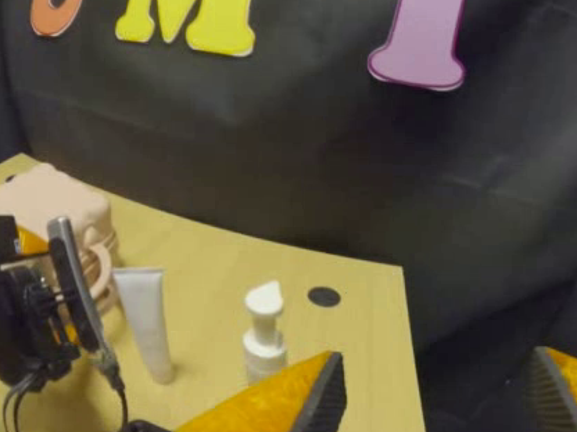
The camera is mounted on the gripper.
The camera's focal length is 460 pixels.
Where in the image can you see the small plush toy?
This photo doesn't show any small plush toy.

Give the pixel coordinates of the pump bottle.
(264,334)

